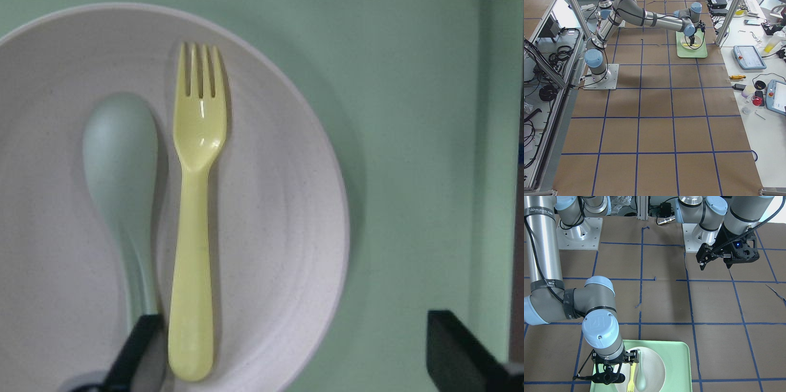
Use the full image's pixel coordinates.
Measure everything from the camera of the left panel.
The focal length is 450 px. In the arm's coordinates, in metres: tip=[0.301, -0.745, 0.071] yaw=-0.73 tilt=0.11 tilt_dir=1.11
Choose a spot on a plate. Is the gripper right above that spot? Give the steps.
Plate: at (287, 219)
Going straight down, the gripper lands at: (288, 282)
Offset right in the picture ≈ 0.000 m
Offset up in the picture ≈ 0.031 m
Picture right, in the arm's axes = (cos(yaw), sin(yaw)) = (cos(-0.73), sin(-0.73)) = (0.745, -0.667)
Picture up, in the arm's axes = (-sin(yaw), cos(yaw)) = (0.667, 0.745)
Move = offset right * picture right + offset up * picture up = 0.000 * (0.745, -0.667) + 0.031 * (0.667, 0.745) = (0.021, 0.023) m
Target = tip + move = (0.301, -0.745) + (0.021, 0.023) = (0.322, -0.722) m
Length of the move = sqrt(0.021^2 + 0.023^2) = 0.031 m
Lined up (within 0.02 m)? 0.031 >= 0.02, so no
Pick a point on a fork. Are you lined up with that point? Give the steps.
Fork: at (192, 248)
Going straight down, the gripper lands at: (288, 282)
Offset right in the picture ≈ -0.046 m
Offset up in the picture ≈ 0.020 m
Picture right, in the arm's axes = (cos(yaw), sin(yaw)) = (cos(-0.73), sin(-0.73)) = (0.745, -0.667)
Picture up, in the arm's axes = (-sin(yaw), cos(yaw)) = (0.667, 0.745)
Move = offset right * picture right + offset up * picture up = -0.046 * (0.745, -0.667) + 0.020 * (0.667, 0.745) = (-0.021, 0.046) m
Target = tip + move = (0.301, -0.745) + (-0.021, 0.046) = (0.280, -0.699) m
Length of the move = sqrt((-0.021)^2 + 0.046^2) = 0.051 m
Lined up (within 0.02 m)? 0.051 >= 0.02, so no
